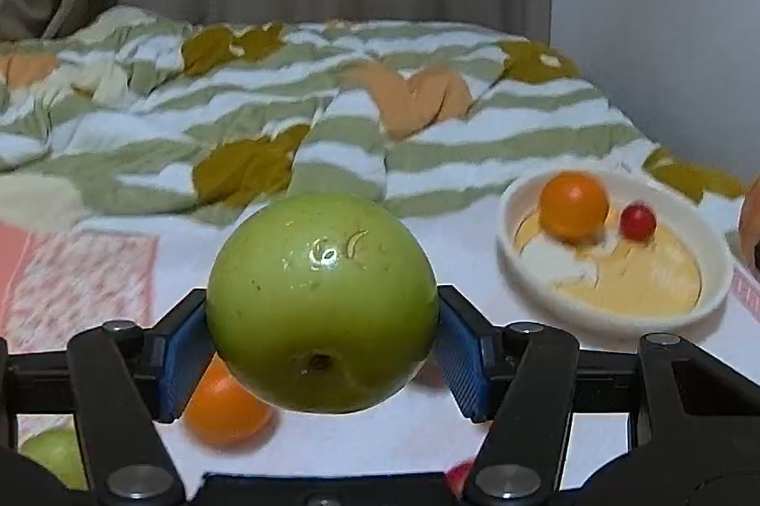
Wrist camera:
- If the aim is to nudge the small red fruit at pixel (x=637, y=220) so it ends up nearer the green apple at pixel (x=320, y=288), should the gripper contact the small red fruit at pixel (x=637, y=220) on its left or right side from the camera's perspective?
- right
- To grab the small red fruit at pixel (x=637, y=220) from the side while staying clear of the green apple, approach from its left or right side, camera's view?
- right
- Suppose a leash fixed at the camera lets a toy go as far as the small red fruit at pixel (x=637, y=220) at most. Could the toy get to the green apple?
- yes
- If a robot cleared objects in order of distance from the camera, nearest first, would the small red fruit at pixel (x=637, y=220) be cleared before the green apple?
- no
